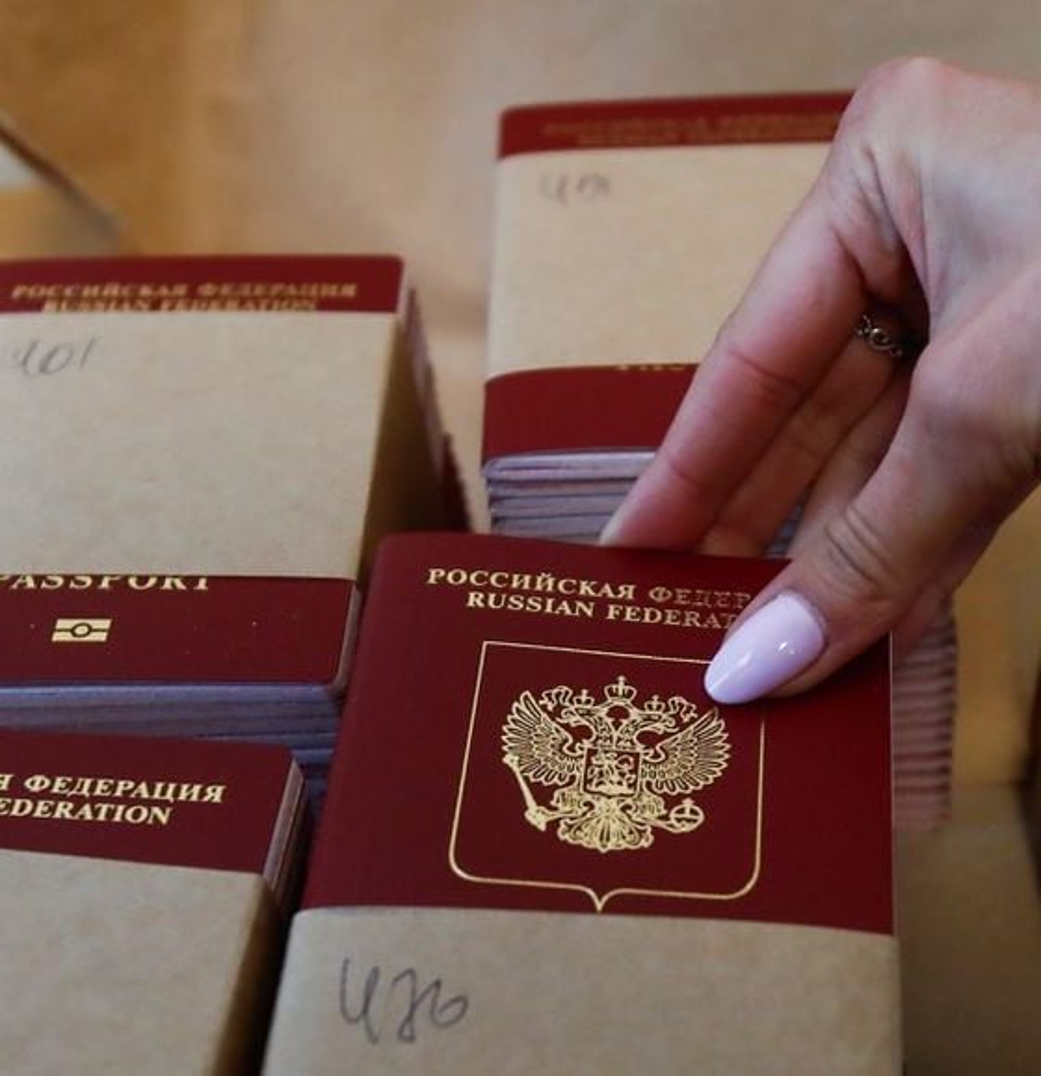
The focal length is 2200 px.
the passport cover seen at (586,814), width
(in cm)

I'd put it at 8.8 cm.

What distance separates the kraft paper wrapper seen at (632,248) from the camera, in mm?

Approximately 437 mm.

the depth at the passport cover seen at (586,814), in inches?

Looks like 13.5 in.

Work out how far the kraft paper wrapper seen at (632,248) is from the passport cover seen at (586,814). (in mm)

About 138 mm, straight-line.

